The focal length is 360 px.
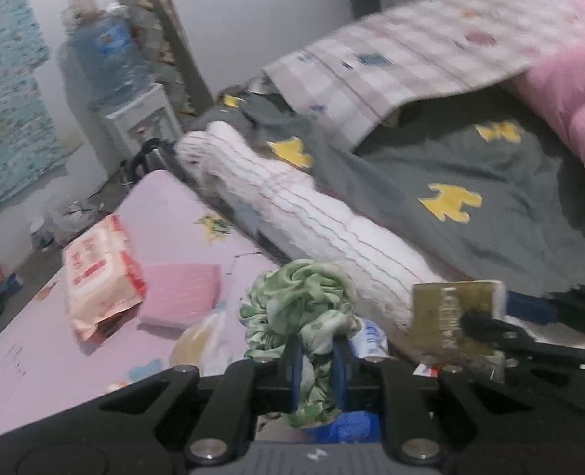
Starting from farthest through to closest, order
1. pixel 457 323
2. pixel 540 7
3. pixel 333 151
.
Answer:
pixel 540 7, pixel 333 151, pixel 457 323

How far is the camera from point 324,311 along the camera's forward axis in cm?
13.3

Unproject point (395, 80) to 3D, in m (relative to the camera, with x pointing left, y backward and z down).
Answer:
(-0.138, -0.447, -0.218)

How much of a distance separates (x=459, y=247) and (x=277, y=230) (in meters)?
0.194

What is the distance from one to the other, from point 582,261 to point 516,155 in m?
0.171

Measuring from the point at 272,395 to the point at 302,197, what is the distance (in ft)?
1.021

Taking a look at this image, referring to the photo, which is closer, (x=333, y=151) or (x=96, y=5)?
(x=333, y=151)

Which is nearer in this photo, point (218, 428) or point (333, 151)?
point (218, 428)

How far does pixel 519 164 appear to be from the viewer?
1.251 feet

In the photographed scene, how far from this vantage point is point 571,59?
321 mm

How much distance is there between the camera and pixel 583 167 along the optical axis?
351 millimetres

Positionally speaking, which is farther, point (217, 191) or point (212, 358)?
point (217, 191)

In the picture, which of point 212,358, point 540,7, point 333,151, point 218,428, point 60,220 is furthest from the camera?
point 60,220

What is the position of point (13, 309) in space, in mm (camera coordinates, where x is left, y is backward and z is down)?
(1230, -1202, 285)

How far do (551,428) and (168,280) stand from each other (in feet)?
1.378

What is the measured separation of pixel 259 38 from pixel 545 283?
1855 millimetres

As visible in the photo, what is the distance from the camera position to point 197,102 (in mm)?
1576

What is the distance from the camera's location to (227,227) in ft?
1.516

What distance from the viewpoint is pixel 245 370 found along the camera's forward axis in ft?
0.311

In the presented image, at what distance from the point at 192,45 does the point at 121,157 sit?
2.052 feet

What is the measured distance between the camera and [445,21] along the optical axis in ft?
1.865

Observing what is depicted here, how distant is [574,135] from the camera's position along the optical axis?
1.039ft

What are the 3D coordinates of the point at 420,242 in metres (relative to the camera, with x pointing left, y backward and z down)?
(-0.120, -0.324, 0.003)
